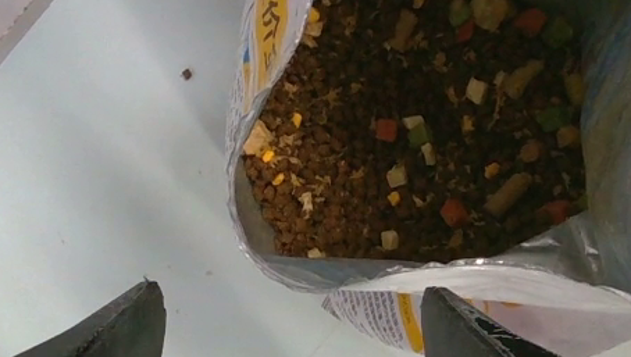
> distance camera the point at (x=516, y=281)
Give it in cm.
about 18 centimeters
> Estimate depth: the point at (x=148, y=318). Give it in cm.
about 13 centimeters
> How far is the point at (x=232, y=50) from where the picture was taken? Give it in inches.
about 20 inches
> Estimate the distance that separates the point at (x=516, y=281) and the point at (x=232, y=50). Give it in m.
about 0.38 meters
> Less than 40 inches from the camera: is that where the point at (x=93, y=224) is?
yes
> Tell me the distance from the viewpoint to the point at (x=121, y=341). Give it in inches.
about 4 inches
